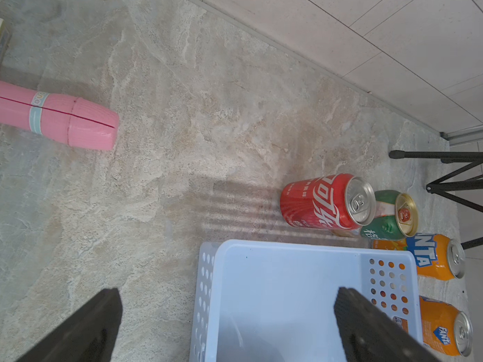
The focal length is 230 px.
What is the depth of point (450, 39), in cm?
38.7
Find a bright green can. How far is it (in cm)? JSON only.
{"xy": [392, 225], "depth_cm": 29.3}
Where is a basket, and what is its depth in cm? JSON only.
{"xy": [267, 286], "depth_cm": 31.4}
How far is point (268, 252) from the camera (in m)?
0.324
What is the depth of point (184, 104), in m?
0.305
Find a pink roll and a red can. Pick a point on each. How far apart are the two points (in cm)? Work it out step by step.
Pink roll: at (73, 121), depth ≈ 20.8 cm
Red can: at (332, 202), depth ≈ 26.3 cm
Gap in the image plane ≈ 26.8 cm
Depth gap = 26.3 - 20.8 = 5.5 cm
Distance = √(gap in the image plane² + depth gap²) = √(26.8² + 5.5²) = 27.4 cm
